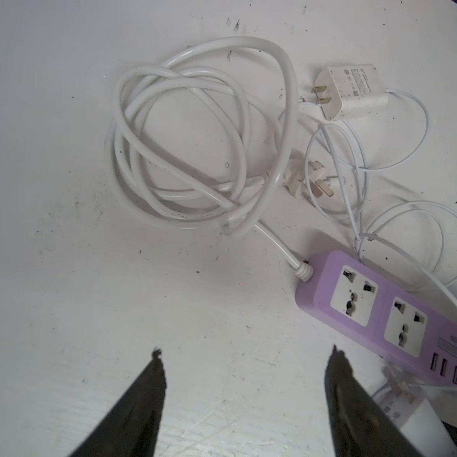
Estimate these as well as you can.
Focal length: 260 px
1. Moving forward 0.051 m along where it's aimed, does the hand stay short of the purple power strip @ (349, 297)?
yes
2. Relative to the gripper, how far over to the left or right is the purple power strip?
right 0.085 m
3. Gripper needs to go left or right to reach the white charger plug @ (349, 89)?
right
4. What is the depth gap between the gripper fingertips and the white charger plug @ (349, 89), along the approach direction only?
0.211 m
5. According to the camera on the gripper, do we move up or down to point at the white charger plug @ (349, 89)?
up
